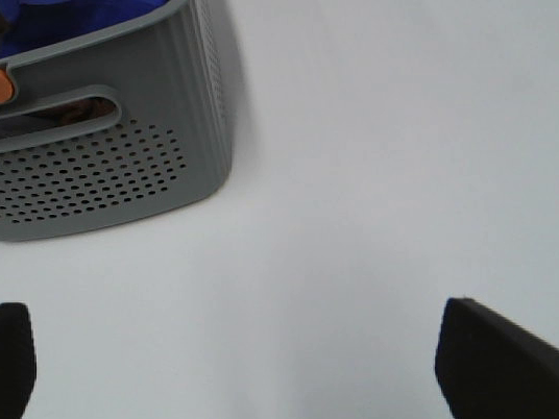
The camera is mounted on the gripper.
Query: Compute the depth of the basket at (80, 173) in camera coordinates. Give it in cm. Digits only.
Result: 37.4
